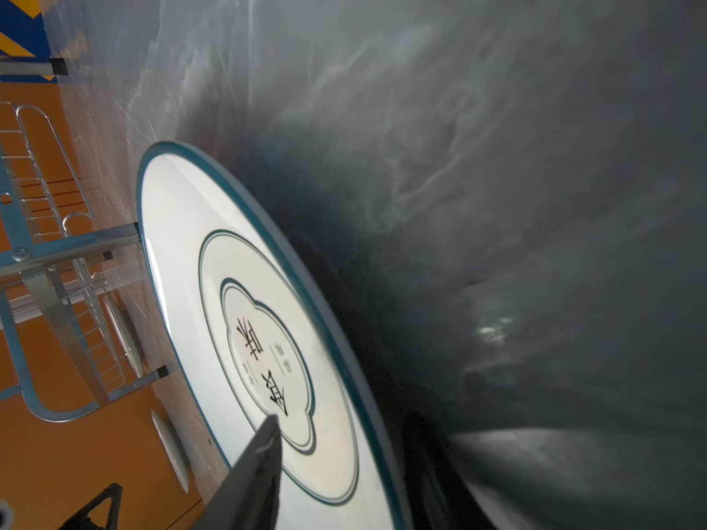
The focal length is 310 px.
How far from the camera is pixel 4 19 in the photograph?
341 millimetres

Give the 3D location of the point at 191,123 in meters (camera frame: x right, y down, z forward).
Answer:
(-0.076, -0.062, 0.141)

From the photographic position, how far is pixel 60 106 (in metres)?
0.452

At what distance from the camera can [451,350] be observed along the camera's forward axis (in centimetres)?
7.8

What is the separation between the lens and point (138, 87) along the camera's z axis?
17.7cm

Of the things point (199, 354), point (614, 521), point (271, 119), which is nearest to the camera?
point (614, 521)

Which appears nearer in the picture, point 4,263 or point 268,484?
point 268,484

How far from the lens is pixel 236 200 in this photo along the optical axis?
0.080m

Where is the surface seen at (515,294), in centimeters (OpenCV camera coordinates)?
(3.2, 0.5, 6.2)

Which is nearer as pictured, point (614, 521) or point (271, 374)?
point (614, 521)

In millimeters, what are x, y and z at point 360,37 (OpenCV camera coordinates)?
(1, -47, 66)

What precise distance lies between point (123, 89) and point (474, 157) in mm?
240

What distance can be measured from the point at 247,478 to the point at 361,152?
0.076 m

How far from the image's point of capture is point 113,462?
2.492 feet

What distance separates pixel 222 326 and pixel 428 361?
123mm

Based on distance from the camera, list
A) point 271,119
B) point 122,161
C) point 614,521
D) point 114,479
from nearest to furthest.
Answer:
point 614,521
point 271,119
point 122,161
point 114,479

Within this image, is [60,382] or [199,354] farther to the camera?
[60,382]

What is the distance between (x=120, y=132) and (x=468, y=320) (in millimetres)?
286

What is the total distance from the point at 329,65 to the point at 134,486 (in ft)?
3.391

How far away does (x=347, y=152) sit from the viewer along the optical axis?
3.14 inches

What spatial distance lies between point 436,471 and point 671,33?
0.080 m

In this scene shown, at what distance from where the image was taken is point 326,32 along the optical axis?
0.072 meters

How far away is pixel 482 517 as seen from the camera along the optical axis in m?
0.062
